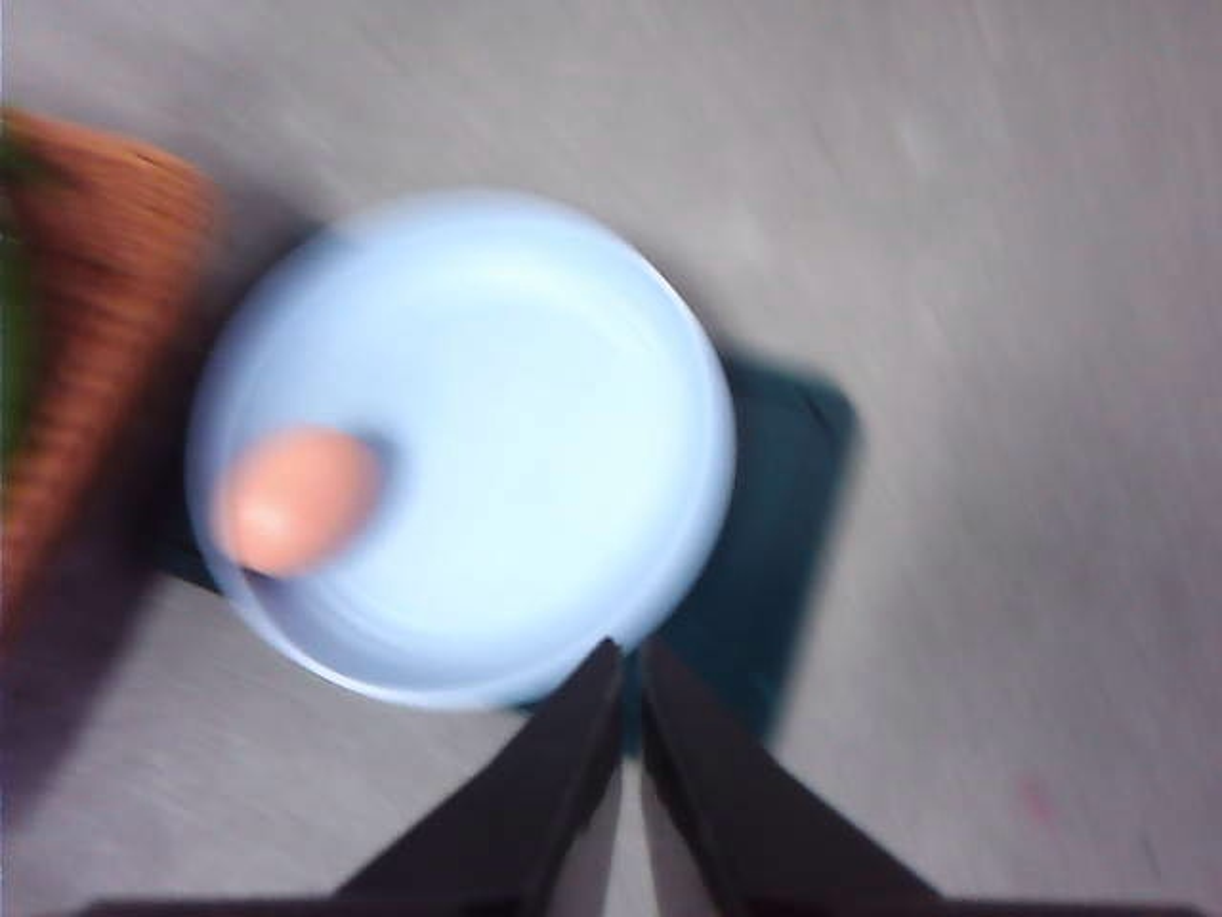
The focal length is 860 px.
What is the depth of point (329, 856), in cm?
30.0
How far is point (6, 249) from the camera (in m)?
0.36
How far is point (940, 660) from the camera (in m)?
0.31
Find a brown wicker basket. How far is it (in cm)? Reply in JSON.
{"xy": [117, 218], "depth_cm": 36.6}
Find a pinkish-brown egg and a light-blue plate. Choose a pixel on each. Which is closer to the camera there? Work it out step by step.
Pinkish-brown egg: pixel (298, 495), depth: about 30.3 cm
Light-blue plate: pixel (531, 383), depth: about 35.5 cm
Compare the depths: 30.3 < 35.5
Closer to the camera: pinkish-brown egg
